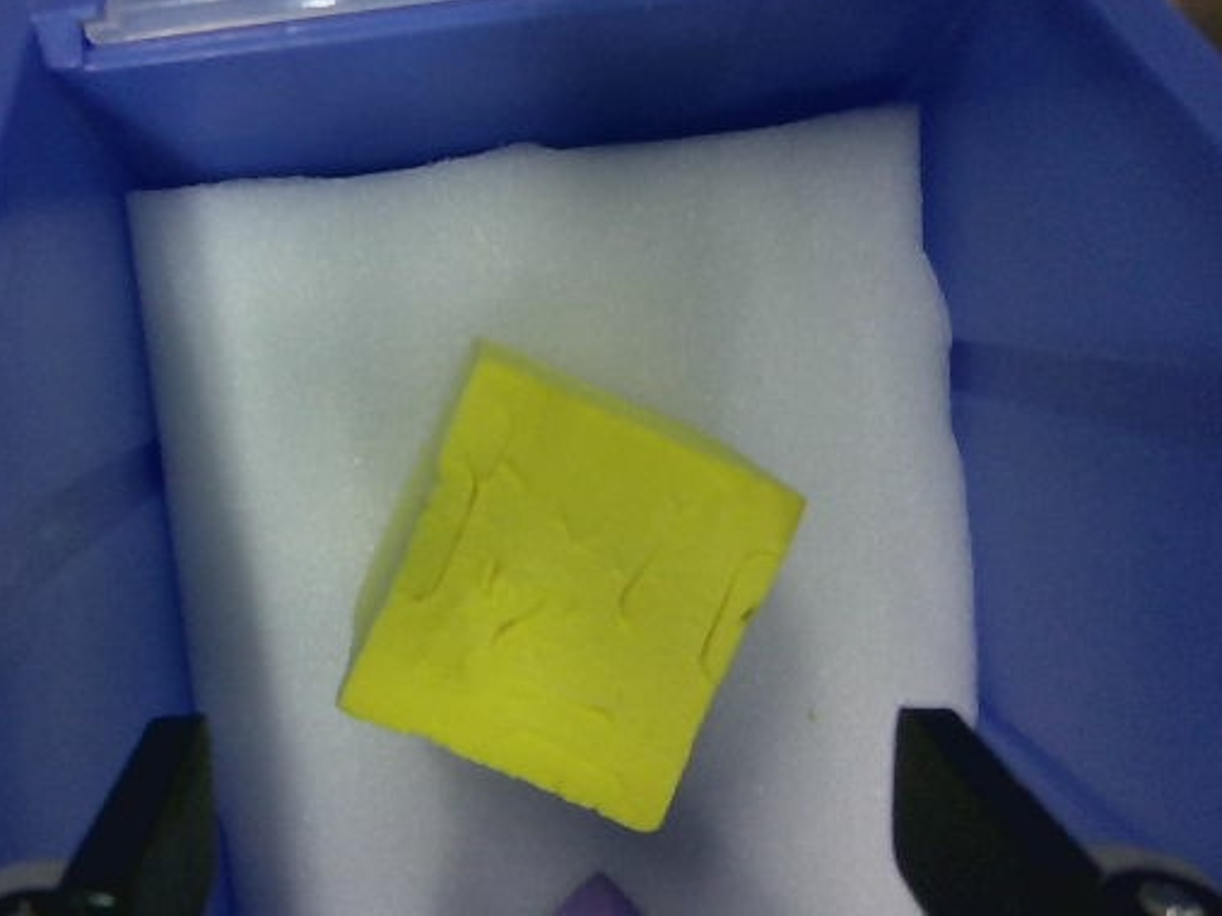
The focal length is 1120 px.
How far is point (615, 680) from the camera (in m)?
0.182
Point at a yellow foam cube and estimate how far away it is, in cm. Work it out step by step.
Location: (572, 615)
Edge pixels: (410, 525), (733, 657)
Span in pixels = sqrt((733 - 410)**2 + (657 - 525)**2) = 349 px
True span ~ 5.7 cm
Depth = focal length * true span / span in pixels = 1120 * 5.7 / 349 = 18.3 cm
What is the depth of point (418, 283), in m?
0.240
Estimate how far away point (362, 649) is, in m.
0.182
